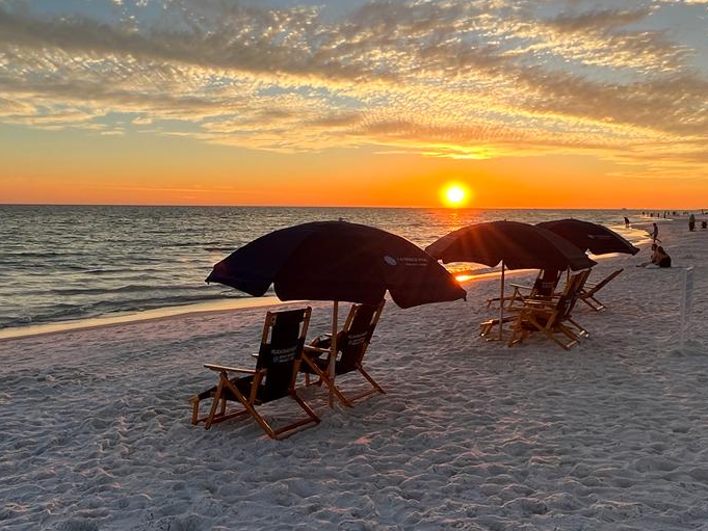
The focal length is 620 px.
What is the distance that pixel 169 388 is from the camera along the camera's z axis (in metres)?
8.12

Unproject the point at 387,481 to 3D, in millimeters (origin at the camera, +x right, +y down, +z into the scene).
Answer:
(262, 1757, 5161)

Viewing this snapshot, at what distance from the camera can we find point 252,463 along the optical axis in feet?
18.1

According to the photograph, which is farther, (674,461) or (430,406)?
(430,406)

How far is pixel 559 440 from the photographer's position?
596 cm

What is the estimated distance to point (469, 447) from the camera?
231 inches

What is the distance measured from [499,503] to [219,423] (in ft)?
10.2

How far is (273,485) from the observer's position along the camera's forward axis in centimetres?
506

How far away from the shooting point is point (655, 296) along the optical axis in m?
15.5

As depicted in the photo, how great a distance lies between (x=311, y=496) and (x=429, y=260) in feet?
9.03

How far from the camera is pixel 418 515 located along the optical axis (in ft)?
14.9

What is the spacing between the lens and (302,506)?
15.5 feet

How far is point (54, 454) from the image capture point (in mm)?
5829

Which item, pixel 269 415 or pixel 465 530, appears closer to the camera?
pixel 465 530

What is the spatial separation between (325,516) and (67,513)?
6.33 ft

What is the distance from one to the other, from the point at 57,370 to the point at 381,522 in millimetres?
6929

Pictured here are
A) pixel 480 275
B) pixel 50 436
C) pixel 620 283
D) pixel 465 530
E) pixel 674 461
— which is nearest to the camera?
pixel 465 530

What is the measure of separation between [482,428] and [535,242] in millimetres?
3656

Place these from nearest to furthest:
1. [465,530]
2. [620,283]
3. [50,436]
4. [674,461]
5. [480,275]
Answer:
1. [465,530]
2. [674,461]
3. [50,436]
4. [620,283]
5. [480,275]

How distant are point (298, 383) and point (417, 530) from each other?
3936mm

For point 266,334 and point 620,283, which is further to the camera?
point 620,283

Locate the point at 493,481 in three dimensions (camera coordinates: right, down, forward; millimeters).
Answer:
(1100, 1716, 5091)

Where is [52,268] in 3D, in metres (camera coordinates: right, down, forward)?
(-15.30, 0.16, 30.59)
